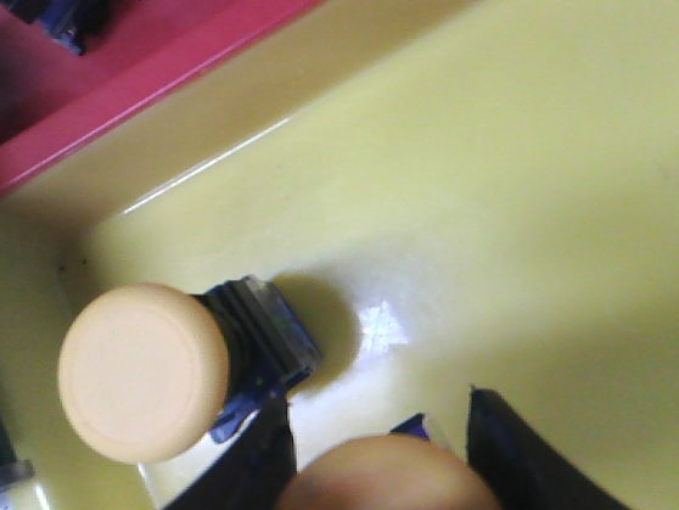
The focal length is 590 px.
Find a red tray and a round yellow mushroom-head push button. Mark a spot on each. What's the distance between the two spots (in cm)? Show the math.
Red tray: at (102, 94), depth ≈ 18.6 cm
Round yellow mushroom-head push button: at (142, 368), depth ≈ 13.7 cm
Offset across the image ≈ 8.4 cm
Depth offset = 18.6 − 13.7 = 4.9 cm
Straight-line distance = √(offset across the image² + depth offset²) = √(8.4² + 4.9²) = 9.7 cm
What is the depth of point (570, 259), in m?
0.195
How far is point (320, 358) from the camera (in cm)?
20.2
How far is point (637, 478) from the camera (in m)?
0.188
